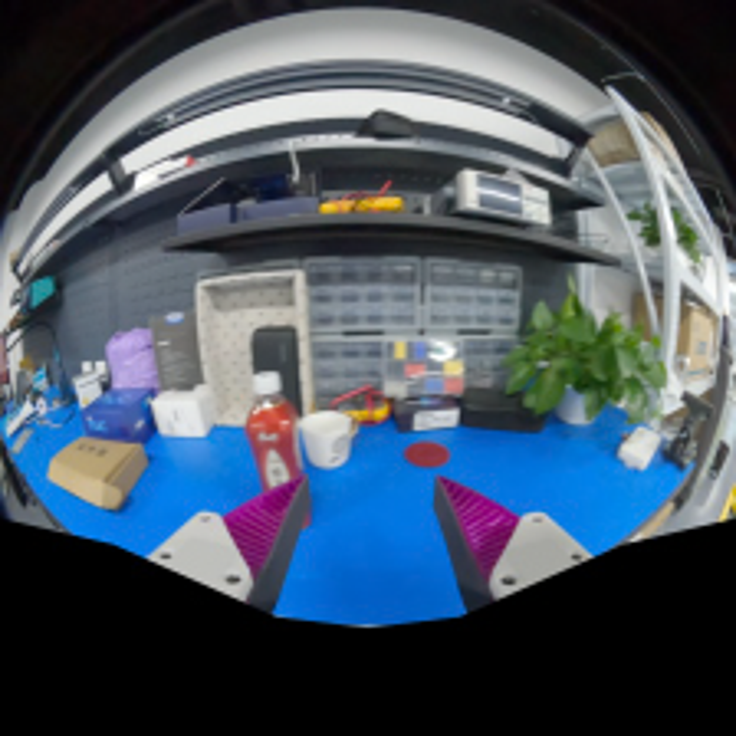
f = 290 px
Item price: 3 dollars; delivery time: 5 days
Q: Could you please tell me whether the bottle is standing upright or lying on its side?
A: Standing upright
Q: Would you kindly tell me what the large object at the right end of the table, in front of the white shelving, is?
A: It is a leafy green plant in a light-coloured pot.
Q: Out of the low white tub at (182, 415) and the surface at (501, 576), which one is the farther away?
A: the low white tub at (182, 415)
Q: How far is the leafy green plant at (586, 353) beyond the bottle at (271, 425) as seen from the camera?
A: about 20.6 centimetres
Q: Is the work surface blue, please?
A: Yes, it is blue
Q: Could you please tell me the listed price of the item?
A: 3 dollars
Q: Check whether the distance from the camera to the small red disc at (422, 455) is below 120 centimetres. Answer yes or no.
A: yes
